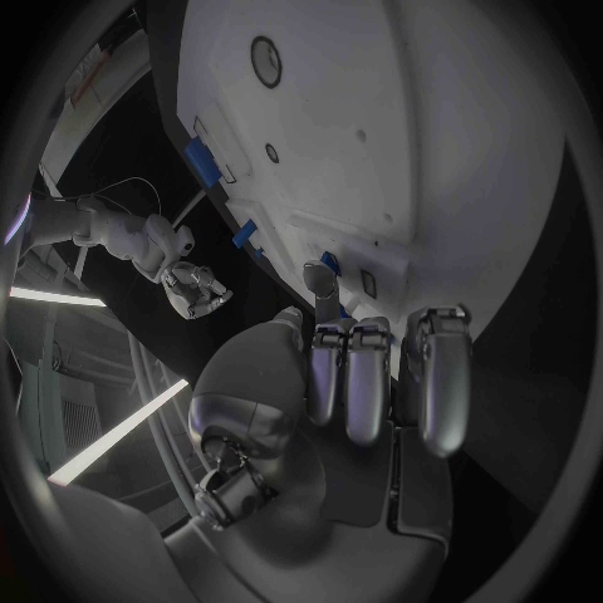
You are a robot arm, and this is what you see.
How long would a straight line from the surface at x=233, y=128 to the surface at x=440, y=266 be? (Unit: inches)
Straight line: 7.1 inches.

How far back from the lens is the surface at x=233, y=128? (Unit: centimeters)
I'd say 11.7 centimeters.

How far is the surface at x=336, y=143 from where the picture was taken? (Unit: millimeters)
Roughly 60 millimeters from the viewpoint.

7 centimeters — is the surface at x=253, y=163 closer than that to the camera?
no

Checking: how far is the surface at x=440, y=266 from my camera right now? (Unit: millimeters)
Close to 67 millimeters.

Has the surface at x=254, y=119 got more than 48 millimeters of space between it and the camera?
yes

